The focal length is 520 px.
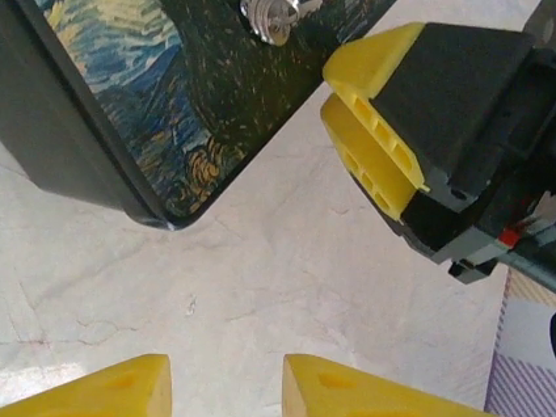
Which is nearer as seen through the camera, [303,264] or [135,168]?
[135,168]

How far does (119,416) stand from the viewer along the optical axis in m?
0.07

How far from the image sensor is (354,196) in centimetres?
41.2

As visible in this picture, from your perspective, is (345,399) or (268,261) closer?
(345,399)

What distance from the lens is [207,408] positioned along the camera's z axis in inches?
12.41

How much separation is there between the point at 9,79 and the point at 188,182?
0.207 feet

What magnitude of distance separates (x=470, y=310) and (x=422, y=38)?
54.1 centimetres

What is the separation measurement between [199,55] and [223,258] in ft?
0.55

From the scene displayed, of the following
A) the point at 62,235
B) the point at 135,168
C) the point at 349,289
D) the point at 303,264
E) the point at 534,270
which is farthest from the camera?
the point at 349,289

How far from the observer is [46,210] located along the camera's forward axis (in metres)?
0.21

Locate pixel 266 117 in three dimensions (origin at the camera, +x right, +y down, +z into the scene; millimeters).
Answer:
(-4, -34, 189)

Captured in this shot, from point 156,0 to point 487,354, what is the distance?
0.72 metres

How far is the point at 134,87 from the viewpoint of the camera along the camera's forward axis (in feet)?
0.47

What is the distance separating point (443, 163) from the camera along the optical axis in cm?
17.0

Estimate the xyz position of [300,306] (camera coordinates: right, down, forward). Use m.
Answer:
(0.016, 0.070, 0.376)

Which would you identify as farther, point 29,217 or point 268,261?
point 268,261

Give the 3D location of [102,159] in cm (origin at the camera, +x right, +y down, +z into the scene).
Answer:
(-5.1, -1.4, 14.6)

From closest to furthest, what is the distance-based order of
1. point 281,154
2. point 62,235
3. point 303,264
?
point 62,235
point 281,154
point 303,264

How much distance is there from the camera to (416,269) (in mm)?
520

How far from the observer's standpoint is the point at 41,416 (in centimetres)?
6.7

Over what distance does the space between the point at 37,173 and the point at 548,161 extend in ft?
0.60

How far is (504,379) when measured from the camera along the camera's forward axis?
81.0cm
